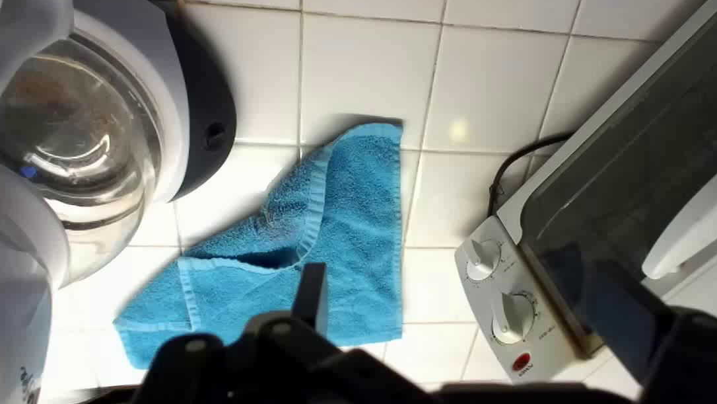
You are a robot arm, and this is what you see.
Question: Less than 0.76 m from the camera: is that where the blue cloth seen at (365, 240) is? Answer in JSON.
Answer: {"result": true}

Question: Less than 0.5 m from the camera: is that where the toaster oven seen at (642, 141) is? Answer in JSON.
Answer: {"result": true}

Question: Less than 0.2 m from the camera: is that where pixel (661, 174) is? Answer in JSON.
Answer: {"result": false}

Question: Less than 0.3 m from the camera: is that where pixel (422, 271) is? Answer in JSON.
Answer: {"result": false}

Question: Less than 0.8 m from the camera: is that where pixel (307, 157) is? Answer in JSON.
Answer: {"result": true}

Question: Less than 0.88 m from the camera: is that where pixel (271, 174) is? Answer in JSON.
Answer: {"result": true}

